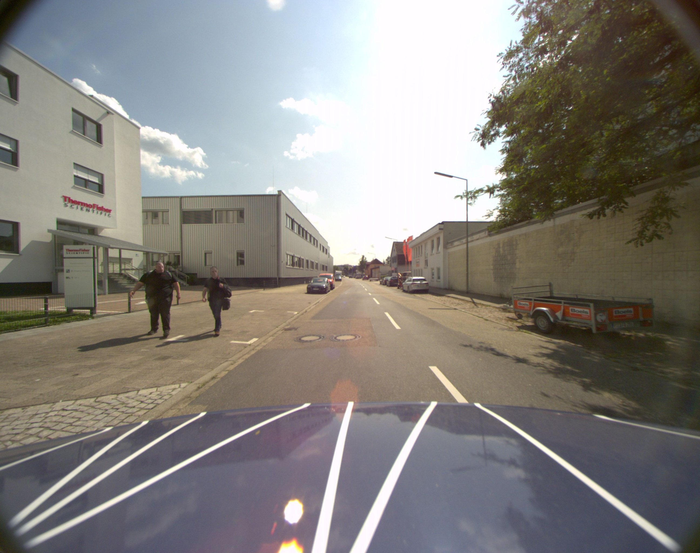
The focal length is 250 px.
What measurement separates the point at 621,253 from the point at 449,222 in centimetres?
1592

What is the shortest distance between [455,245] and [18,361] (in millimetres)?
22661

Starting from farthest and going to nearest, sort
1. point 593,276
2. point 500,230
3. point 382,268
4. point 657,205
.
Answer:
point 382,268 > point 500,230 > point 593,276 > point 657,205

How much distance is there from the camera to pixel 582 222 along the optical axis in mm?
9101

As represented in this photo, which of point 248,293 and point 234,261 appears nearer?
point 248,293

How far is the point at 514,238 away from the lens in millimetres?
13086

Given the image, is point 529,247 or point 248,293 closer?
point 529,247

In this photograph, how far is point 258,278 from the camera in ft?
92.2

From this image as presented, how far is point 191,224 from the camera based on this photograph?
28013mm

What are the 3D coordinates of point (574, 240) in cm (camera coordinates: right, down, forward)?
(857, -150, 946)

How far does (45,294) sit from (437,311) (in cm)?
2231

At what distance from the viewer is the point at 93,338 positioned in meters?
6.33

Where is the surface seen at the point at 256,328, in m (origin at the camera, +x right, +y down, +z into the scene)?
(-3.09, 1.60, 8.03)

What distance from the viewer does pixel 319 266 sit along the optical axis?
53.9 m

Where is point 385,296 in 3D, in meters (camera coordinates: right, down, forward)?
(2.50, 1.25, 17.92)

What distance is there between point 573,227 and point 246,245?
27.6 m

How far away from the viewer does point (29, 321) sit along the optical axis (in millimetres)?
7507

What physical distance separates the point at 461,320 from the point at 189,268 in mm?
29627

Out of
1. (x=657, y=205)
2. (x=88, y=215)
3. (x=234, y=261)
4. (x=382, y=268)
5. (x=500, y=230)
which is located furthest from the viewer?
(x=382, y=268)

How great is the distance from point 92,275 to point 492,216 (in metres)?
18.1

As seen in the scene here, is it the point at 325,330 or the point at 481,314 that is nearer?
the point at 325,330

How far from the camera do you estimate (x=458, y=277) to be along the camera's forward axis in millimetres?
20458

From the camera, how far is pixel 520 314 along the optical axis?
767 centimetres
